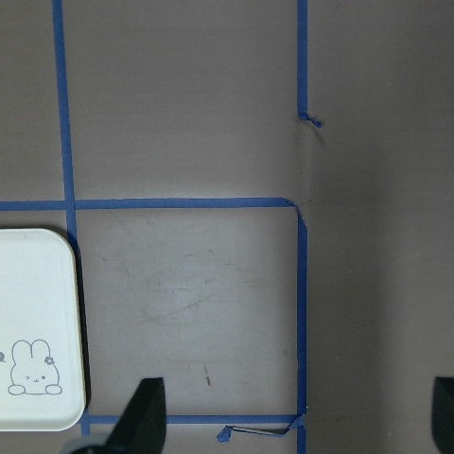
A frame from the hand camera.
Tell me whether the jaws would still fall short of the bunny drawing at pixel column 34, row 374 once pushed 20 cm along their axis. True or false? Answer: true
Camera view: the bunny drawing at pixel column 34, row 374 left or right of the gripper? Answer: Going by the photo, left.
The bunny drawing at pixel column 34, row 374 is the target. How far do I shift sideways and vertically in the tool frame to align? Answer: You'd move 27.1 cm left and 13.6 cm down.
